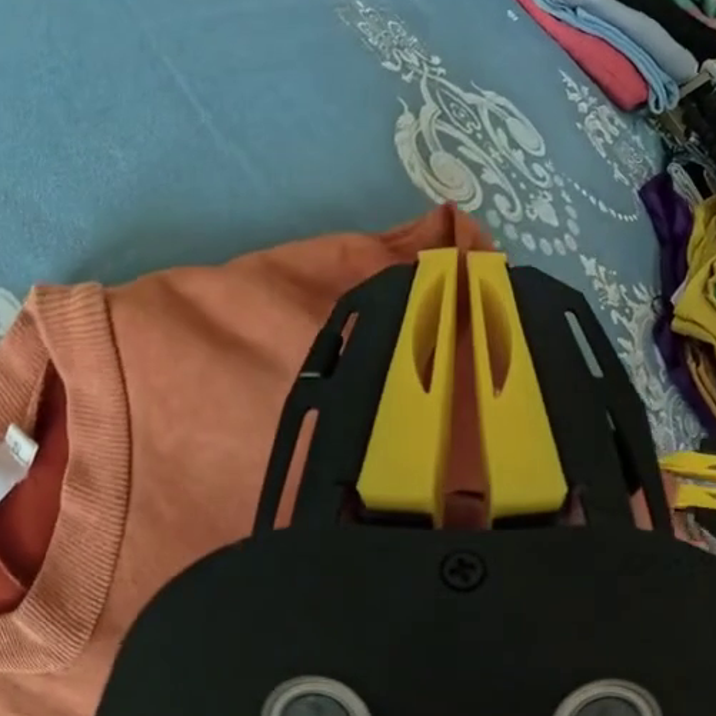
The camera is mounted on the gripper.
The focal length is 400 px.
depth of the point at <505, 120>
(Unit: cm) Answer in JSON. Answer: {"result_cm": 48.3}
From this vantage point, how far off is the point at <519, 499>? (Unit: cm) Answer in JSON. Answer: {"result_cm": 6.5}
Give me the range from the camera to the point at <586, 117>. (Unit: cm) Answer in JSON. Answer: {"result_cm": 63.3}
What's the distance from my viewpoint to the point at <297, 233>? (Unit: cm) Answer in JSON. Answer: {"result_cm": 28.9}
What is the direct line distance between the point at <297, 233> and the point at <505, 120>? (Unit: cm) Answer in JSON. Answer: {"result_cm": 40.5}
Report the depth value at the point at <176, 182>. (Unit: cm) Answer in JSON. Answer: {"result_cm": 25.8}
